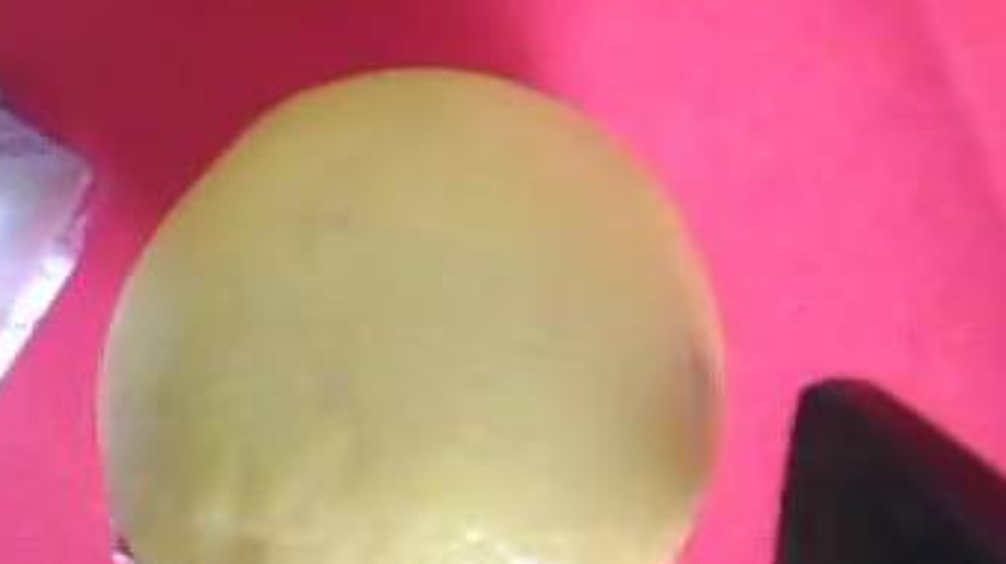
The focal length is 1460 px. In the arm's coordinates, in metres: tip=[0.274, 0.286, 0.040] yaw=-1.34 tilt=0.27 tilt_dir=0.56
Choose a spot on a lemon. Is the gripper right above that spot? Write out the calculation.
Lemon: pixel (405, 402)
Going straight down, the gripper lands at: (360, 486)
Gap right in the image ~ 0.003 m
Gap up in the image ~ 0.010 m
Image right, in the arm's axes = (cos(yaw), sin(yaw)) = (cos(-1.34), sin(-1.34)) = (0.229, -0.973)
Image up, in the arm's axes = (-sin(yaw), cos(yaw)) = (0.973, 0.229)
Move = gap right * image right + gap up * image up = 0.003 * (0.229, -0.973) + 0.010 * (0.973, 0.229) = (0.010, -0.001) m
Target = tip + move = (0.274, 0.286) + (0.010, -0.001) = (0.284, 0.285) m
Distance to move = sqrt(0.010**2 + (-0.001)**2) = 0.010 m
Lined up (within 0.02 m)? 0.010 < 0.02, so yes
